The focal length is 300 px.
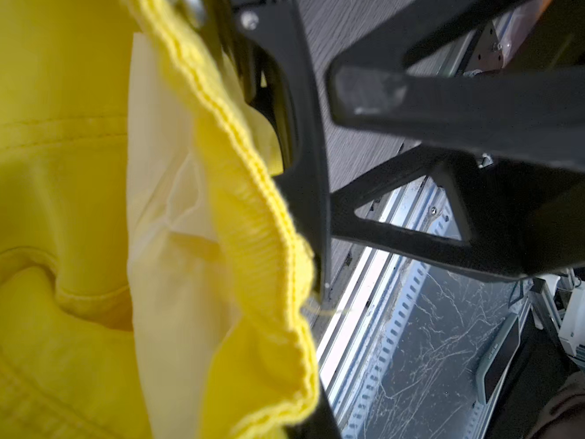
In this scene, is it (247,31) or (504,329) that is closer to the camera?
(247,31)

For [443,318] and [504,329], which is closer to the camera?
[443,318]

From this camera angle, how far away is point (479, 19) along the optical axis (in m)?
0.072

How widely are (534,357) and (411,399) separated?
1.742 feet

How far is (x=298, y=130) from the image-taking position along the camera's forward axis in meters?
0.079

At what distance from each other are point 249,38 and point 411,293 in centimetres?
37.0

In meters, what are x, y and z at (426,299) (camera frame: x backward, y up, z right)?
(-0.404, -0.101, 0.179)

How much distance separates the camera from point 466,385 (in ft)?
1.722

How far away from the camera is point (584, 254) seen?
0.095 meters

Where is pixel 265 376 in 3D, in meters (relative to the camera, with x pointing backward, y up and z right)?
(-0.069, -0.034, -0.006)

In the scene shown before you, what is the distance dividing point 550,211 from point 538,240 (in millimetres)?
11

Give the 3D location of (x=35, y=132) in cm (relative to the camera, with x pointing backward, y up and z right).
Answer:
(-13.1, 3.8, -11.8)

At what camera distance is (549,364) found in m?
0.785

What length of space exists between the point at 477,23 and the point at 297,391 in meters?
0.091

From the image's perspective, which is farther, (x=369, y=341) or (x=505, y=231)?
(x=369, y=341)

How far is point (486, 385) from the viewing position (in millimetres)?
544

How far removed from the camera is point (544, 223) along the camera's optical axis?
107 mm

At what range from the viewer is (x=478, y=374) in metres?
0.538

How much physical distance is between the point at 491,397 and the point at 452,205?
0.618 metres

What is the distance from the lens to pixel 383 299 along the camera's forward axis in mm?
346

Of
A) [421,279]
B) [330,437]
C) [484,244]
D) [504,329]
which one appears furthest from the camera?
[504,329]

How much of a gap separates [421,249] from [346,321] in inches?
8.65

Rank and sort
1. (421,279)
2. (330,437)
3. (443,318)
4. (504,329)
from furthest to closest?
(504,329)
(443,318)
(421,279)
(330,437)
